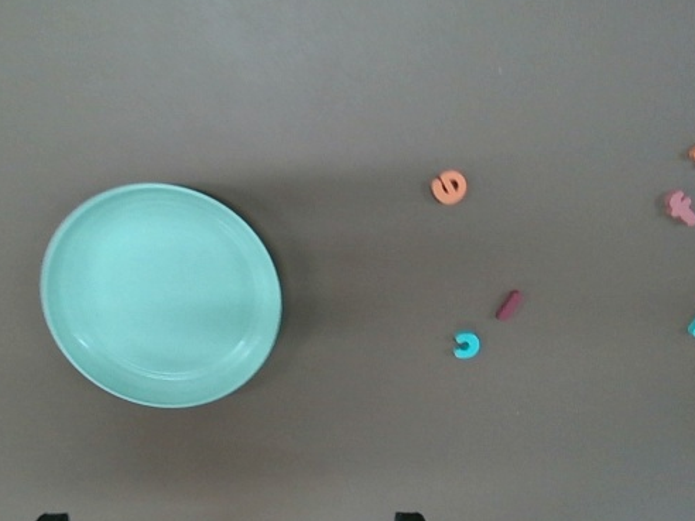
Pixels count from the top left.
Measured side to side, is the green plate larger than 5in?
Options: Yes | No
Yes
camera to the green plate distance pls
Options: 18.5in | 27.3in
18.5in
